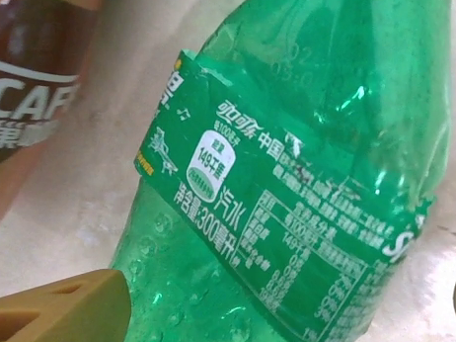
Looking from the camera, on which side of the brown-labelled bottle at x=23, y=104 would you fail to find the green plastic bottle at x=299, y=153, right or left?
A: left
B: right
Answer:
A
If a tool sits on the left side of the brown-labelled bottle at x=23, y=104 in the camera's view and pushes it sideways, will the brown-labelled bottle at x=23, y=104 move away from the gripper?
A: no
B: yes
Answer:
A
